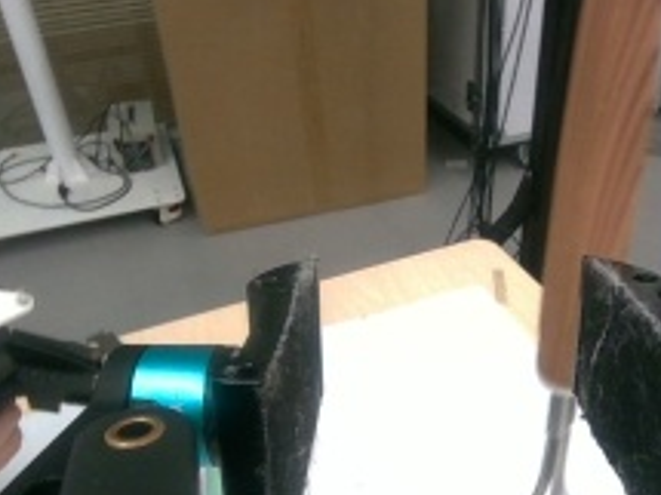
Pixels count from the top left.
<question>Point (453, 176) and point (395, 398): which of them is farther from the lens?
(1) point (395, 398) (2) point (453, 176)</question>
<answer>(2) point (453, 176)</answer>
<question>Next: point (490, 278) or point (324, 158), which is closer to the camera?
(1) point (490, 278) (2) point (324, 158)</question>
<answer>(1) point (490, 278)</answer>
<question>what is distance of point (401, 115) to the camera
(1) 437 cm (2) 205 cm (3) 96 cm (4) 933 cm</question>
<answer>(2) 205 cm</answer>
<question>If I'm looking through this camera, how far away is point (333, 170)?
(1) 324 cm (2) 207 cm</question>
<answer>(2) 207 cm</answer>
